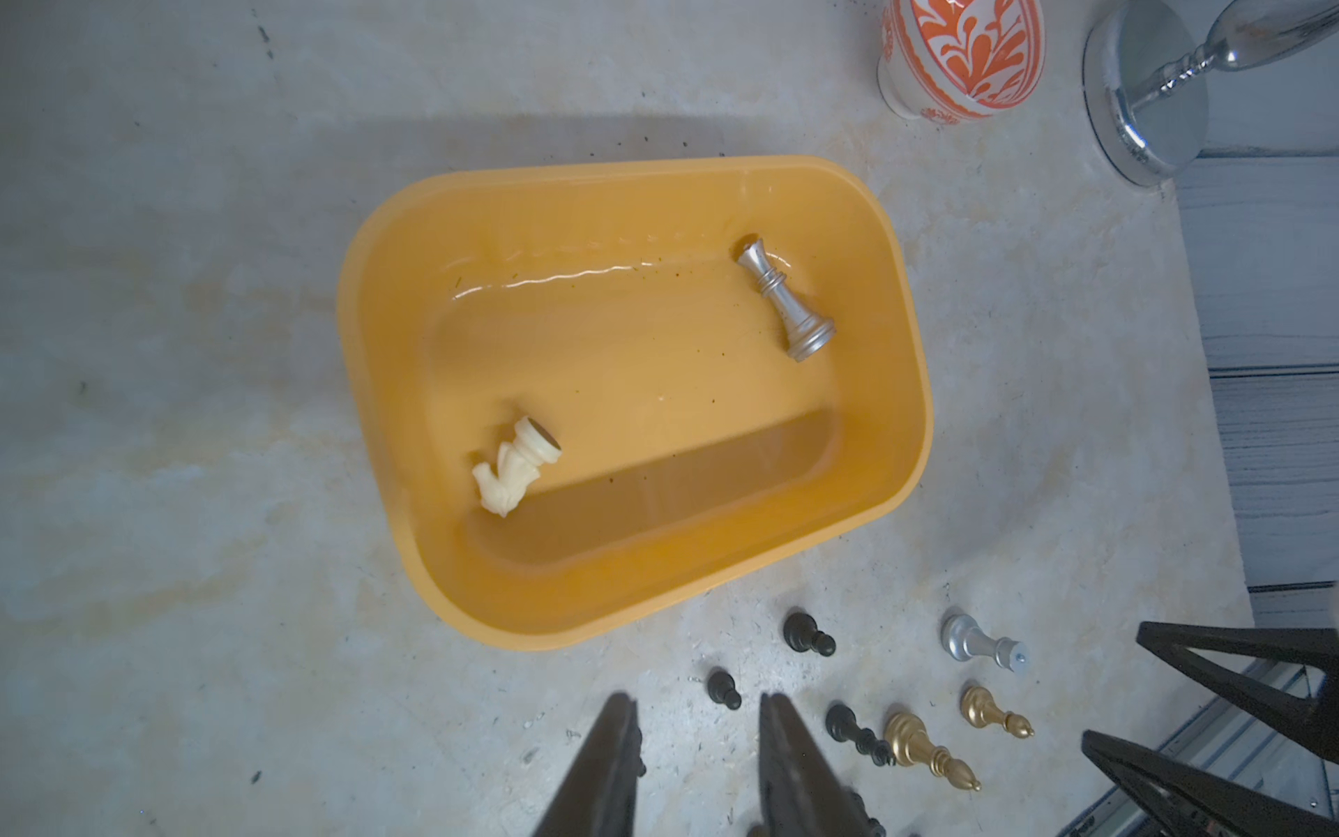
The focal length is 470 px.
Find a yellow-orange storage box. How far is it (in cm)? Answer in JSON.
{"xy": [356, 347], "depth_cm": 15.3}
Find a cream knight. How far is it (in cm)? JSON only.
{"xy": [515, 464], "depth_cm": 21.0}
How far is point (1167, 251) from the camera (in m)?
0.44
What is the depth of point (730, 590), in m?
0.26
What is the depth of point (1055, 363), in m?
0.37
